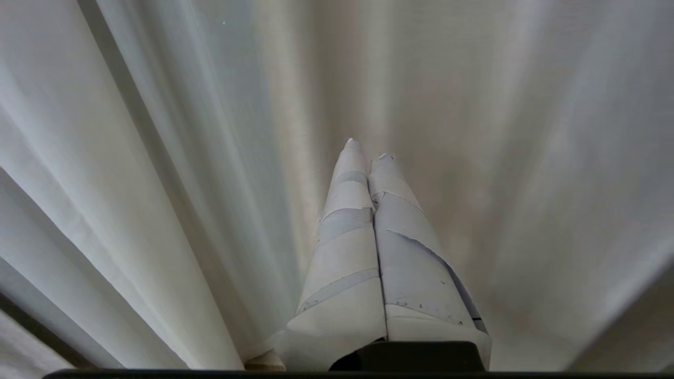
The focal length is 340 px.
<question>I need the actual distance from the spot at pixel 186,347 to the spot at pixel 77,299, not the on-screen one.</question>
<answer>18.3 centimetres.</answer>
